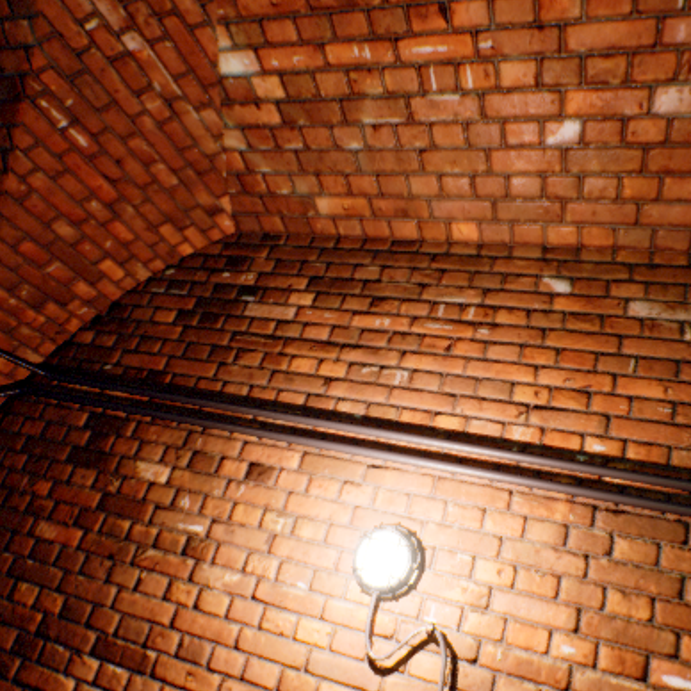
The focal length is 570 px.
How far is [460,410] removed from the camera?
2.34m

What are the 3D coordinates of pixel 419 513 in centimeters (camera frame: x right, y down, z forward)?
(30, 67, 219)

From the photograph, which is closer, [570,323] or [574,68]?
[574,68]

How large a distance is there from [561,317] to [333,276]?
118 centimetres

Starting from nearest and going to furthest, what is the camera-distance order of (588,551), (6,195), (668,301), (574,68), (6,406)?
(588,551), (574,68), (668,301), (6,195), (6,406)

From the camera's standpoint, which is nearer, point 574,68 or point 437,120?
point 574,68

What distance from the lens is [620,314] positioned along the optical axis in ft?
7.50

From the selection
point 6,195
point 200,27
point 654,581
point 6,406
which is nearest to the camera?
point 654,581

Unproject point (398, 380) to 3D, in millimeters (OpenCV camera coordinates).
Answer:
(249, 162, 2537)

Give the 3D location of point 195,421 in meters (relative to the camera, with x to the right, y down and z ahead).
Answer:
(-0.68, 0.37, 2.79)

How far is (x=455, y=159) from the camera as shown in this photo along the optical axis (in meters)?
2.49

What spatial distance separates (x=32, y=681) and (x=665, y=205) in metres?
3.25

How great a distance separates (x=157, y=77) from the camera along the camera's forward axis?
2.71 meters

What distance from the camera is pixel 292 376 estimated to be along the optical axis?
2767mm

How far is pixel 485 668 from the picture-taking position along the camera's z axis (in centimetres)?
182

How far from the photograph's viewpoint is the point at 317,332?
2848 mm

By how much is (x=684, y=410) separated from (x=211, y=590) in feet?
6.62

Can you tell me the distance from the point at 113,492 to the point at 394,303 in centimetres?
159

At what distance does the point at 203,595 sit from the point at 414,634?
0.93m

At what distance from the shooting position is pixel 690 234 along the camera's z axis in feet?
7.37

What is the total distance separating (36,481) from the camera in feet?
9.93

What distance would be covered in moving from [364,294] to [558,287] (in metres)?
0.94

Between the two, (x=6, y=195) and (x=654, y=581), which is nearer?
(x=654, y=581)
